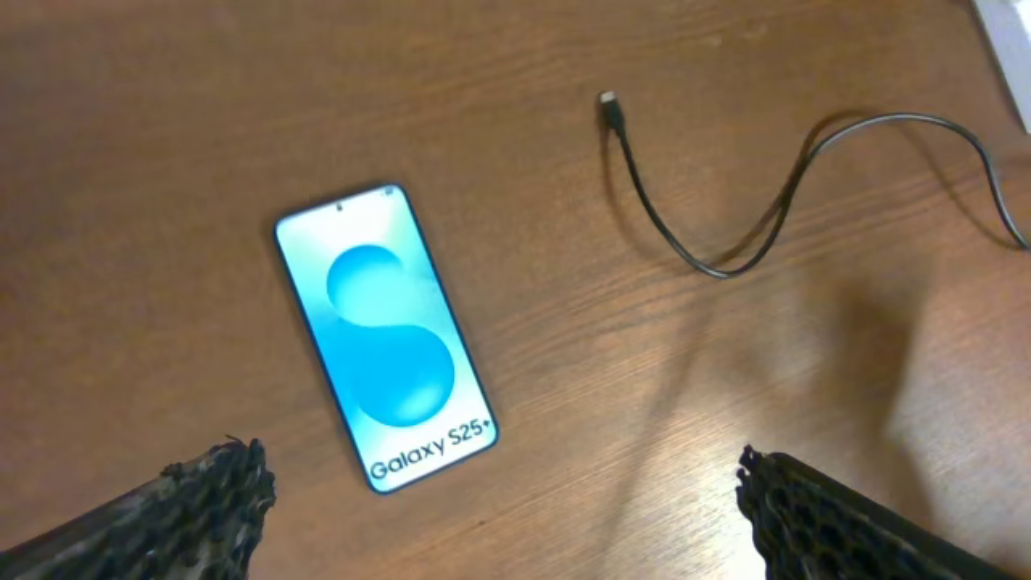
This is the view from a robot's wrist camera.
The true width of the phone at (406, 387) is 7.4 centimetres.
